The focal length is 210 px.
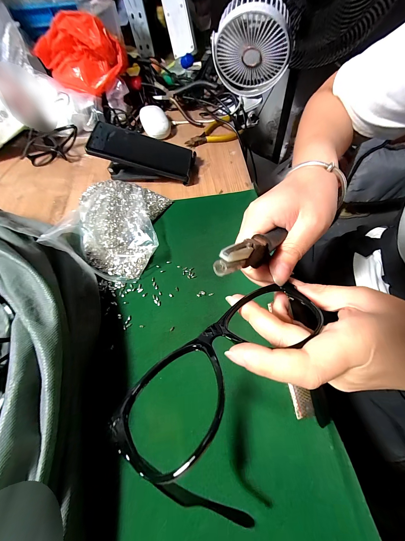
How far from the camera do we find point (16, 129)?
1.336ft

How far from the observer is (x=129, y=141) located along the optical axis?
1.171 feet

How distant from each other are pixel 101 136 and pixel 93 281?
23.3 cm

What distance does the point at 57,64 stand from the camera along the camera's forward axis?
18.17 inches

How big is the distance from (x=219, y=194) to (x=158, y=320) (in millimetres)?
228

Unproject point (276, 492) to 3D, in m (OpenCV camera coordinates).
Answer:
(0.066, 0.196, 0.191)

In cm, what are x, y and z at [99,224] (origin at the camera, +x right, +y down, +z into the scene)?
(-15.5, -7.0, 32.3)

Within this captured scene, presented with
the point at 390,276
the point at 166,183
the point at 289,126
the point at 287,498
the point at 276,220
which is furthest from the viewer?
the point at 289,126

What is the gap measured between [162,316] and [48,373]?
0.393 ft

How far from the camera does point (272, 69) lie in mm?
423

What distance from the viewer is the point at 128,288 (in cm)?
29.4

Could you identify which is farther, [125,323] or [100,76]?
[100,76]

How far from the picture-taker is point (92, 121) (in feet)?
1.479

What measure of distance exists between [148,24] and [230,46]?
0.367 metres

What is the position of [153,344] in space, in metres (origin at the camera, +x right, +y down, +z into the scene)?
(-0.057, 0.087, 0.257)

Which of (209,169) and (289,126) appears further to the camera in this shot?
(289,126)

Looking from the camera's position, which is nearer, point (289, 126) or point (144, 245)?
point (144, 245)

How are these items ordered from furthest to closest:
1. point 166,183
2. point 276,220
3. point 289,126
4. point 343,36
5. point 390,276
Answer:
point 289,126 > point 343,36 > point 166,183 > point 390,276 > point 276,220

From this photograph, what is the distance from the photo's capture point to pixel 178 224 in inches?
13.28

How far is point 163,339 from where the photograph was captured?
25.9 centimetres

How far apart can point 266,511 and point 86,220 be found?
0.389 m

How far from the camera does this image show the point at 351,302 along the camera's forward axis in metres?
0.135

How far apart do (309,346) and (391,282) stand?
0.243 meters
